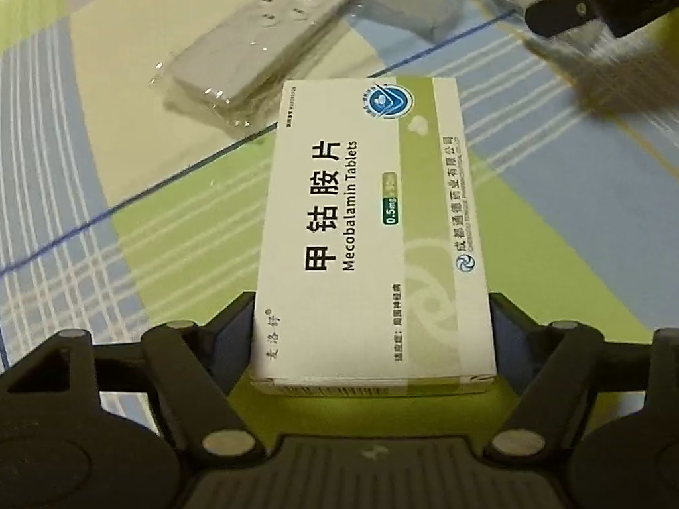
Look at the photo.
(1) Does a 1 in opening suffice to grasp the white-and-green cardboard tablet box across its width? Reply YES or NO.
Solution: NO
